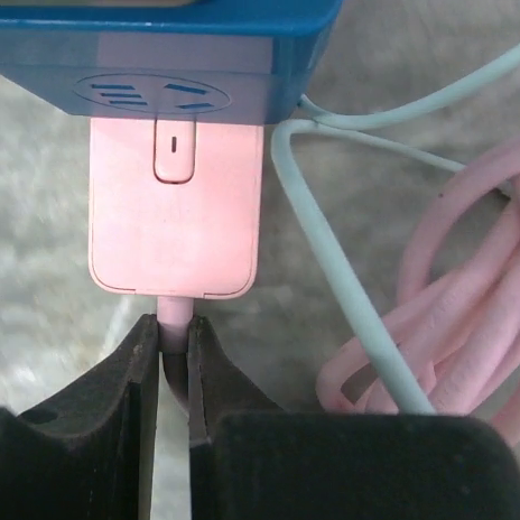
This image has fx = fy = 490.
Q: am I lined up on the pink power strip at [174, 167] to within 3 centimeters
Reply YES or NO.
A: NO
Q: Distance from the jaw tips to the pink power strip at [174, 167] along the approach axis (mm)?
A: I'd say 14 millimeters.
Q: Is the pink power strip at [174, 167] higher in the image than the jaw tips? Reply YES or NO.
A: YES.
